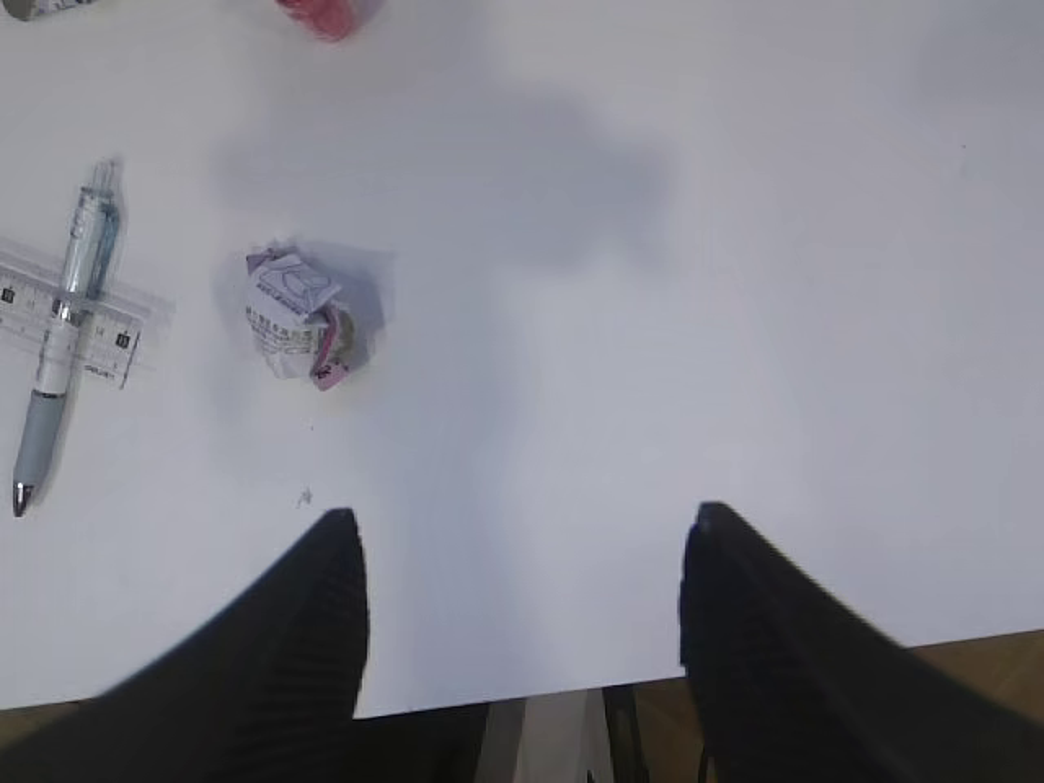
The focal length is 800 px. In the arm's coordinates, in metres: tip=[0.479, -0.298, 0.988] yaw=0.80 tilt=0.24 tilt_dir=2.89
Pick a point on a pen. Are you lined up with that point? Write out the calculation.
Pen: pixel (95, 221)
Going straight down, the gripper lands at: (569, 319)
Error right in the image ≈ -0.185 m
Error up in the image ≈ 0.036 m
Image right, in the arm's axes = (cos(yaw), sin(yaw)) = (cos(0.80), sin(0.80)) = (0.697, 0.717)
Image up, in the arm's axes = (-sin(yaw), cos(yaw)) = (-0.717, 0.697)
Move = error right · image right + error up · image up = -0.185 · (0.697, 0.717) + 0.036 · (-0.717, 0.697) = (-0.155, -0.108) m
Goal = tip + move = (0.479, -0.298) + (-0.155, -0.108) = (0.324, -0.406) m
Length of the move = √((-0.155)² + (-0.108)²) = 0.189 m
Lined up (within 0.02 m)? 0.189 ≥ 0.02, so no
